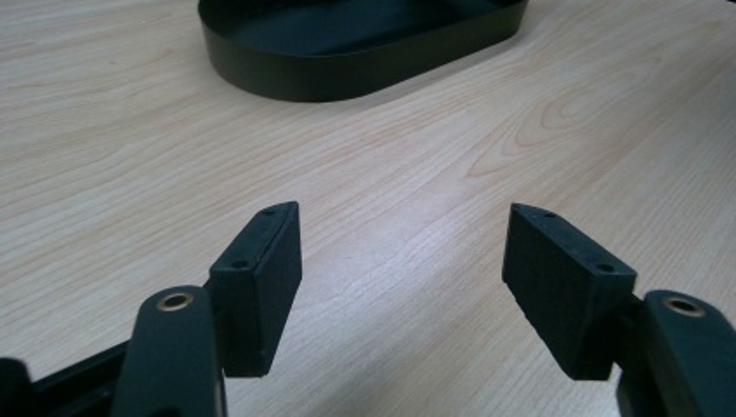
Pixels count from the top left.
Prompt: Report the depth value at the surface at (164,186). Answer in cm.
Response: approx. 18.4 centimeters

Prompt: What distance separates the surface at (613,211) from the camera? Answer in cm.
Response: approx. 19.3 centimeters

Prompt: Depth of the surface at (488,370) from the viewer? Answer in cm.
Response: approx. 13.5 centimeters

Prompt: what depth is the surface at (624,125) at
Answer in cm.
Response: approx. 24.5 centimeters

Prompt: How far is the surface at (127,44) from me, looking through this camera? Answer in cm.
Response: approx. 27.4 centimeters

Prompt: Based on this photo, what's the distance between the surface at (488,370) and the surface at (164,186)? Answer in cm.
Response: approx. 16.7 centimeters

